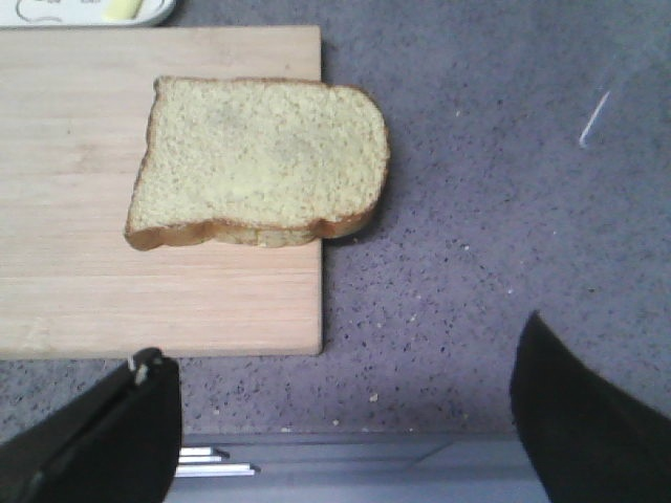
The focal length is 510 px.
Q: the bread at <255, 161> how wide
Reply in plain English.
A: About 13.9 centimeters, judging by the image.
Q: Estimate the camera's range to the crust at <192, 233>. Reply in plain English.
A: It's 28.0 centimeters away.
